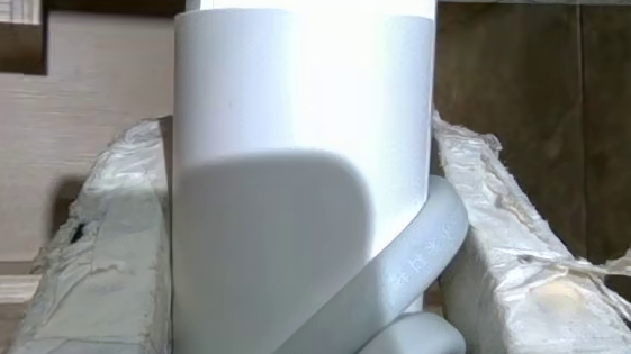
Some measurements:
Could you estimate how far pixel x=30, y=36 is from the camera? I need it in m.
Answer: 0.473
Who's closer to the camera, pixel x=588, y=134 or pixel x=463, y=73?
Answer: pixel x=588, y=134
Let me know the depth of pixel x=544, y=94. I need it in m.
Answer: 0.561
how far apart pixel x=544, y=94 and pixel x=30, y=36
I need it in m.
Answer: 0.377
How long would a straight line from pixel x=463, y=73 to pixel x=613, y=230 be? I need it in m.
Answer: 0.229
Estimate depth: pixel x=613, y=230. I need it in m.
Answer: 0.493
